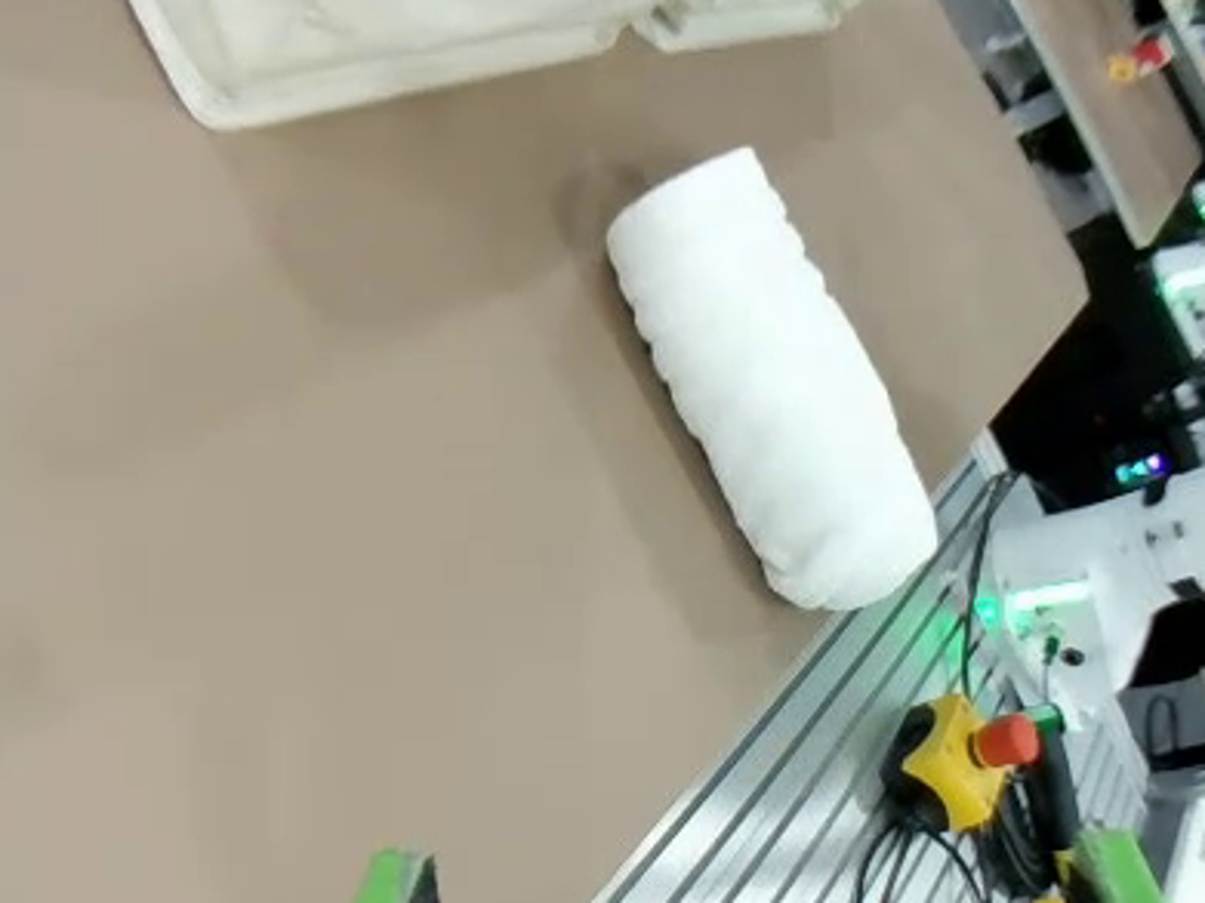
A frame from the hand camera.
viewer distance to the white towel at pixel x=772, y=371: 18.9 inches
the white towel at pixel x=772, y=371 width estimate: 3.5 inches
the white towel at pixel x=772, y=371 overall length: 8.3 inches
